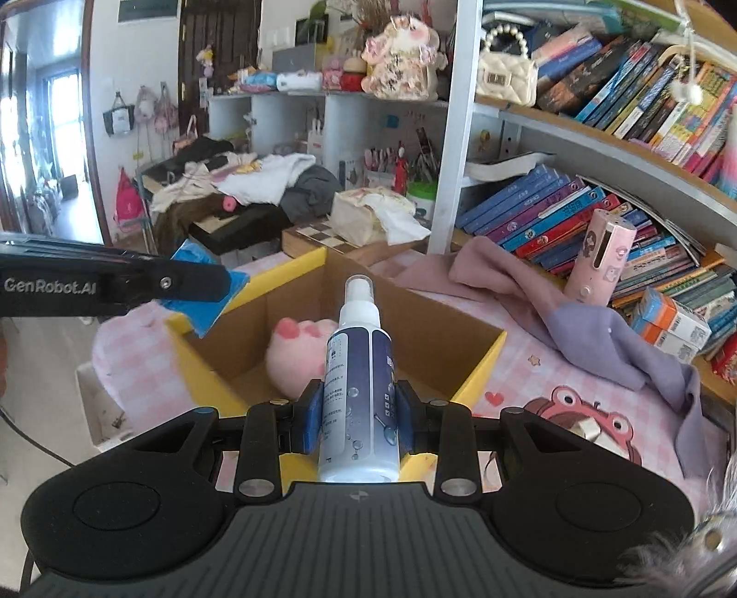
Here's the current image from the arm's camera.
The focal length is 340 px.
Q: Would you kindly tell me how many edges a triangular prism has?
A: A triangular prism has nine edges.
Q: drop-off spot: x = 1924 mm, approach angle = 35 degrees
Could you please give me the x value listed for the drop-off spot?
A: The x value listed for the drop-off spot is 1924 mm.
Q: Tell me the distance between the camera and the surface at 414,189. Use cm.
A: 75 centimeters.
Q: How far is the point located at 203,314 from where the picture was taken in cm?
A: 16 centimeters.
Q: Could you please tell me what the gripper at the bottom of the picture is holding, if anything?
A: It is holding a white and dark blue bottle with a clear cap.
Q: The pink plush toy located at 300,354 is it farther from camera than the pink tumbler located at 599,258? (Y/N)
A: N.
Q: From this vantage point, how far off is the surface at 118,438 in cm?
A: 86 centimeters.
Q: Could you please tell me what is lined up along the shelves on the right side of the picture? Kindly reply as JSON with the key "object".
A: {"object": "books"}
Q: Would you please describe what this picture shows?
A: A cluttered room is seen from behind a black gripper, with a yellow-edged open box on a pink checkered cloth, packed bookshelves to the right, and clothes and household items piled in the background.
